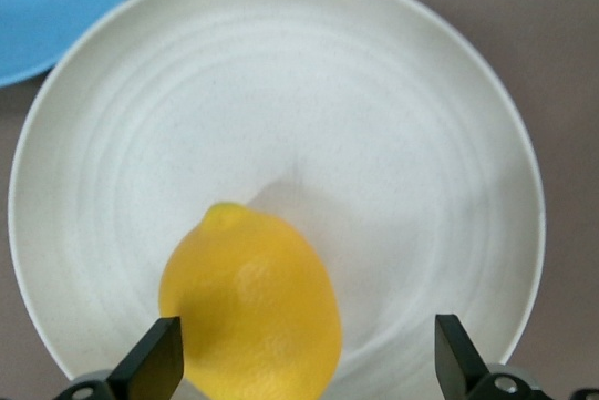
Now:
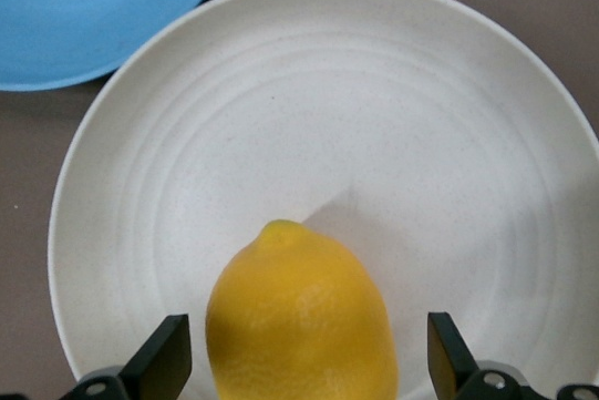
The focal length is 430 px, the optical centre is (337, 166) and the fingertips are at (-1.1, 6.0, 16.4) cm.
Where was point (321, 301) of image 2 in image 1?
[258, 277]
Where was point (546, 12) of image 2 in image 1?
out of view
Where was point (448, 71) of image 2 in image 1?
[381, 48]
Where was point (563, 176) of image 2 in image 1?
[491, 143]
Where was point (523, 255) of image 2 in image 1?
[459, 219]
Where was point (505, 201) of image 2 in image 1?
[441, 169]
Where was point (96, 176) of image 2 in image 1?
[50, 169]
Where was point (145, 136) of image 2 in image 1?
[94, 127]
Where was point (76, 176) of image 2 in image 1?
[30, 170]
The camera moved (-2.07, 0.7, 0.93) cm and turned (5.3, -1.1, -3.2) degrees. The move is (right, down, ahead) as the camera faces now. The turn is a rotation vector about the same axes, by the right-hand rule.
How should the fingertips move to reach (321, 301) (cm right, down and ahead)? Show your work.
Same point in image 1: (258, 277)
Lens distortion: small
With the camera's turn undone = (258, 277) rotated by (-5.3, 1.1, 3.2) degrees = (257, 316)
Shift in x = 257 - 321 = -64 px
Pixels from centre = 257 - 337 = -80 px
Depth = (focal length * move right - pixels from centre * move ahead) / shift = (430 * (-2.07) - (-80) * 0.93) / (-64) = (-890.1 - (-74.4)) / (-64) = -815.7 / (-64) = 12.7 cm
Right of the camera = (x - centre x) * depth / focal length = (321 - 337) * 12.7 / 430 = -0.5 cm
Down from the camera = (y - centre y) * depth / focal length = (301 - 166) * 12.7 / 430 = 4.0 cm
Offset = (right, down, depth) - fingertips = (-0.5, 4.0, 12.7) - (-1.1, 6.0, 16.4) = (0.6, -2.0, -3.7) cm
Between the fingers? no
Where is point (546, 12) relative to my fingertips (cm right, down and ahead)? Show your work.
Same point in image 1: out of view, so can't triangulate
Estimated depth ≈ 18.1 cm
Right of the camera ≈ 8.9 cm
Down from the camera ≈ -6.6 cm
Offset = (right, down, depth) - fingertips = (8.9, -6.6, 18.1) - (-1.1, 6.0, 16.4) = (10.0, -12.6, 1.7) cm
Between the fingers? no
